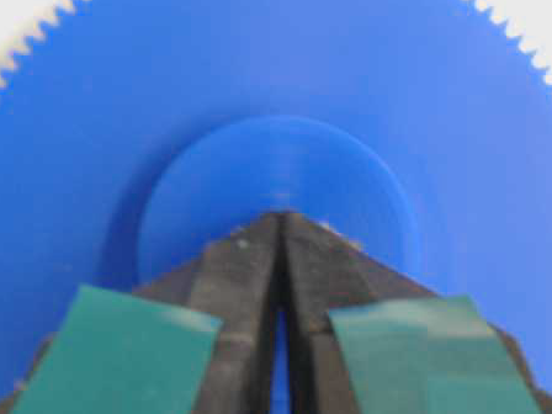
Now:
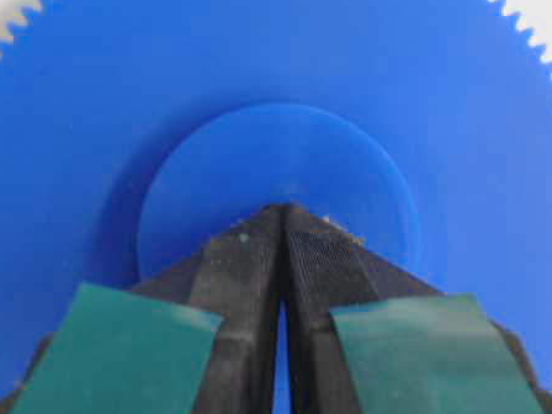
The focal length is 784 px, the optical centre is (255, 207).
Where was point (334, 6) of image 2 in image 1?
out of view
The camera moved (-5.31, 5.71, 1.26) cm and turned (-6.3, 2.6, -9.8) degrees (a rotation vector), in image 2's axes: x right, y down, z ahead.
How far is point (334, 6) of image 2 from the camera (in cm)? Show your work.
Same point in image 1: out of view, so can't triangulate
Estimated depth ≈ 15.9 cm
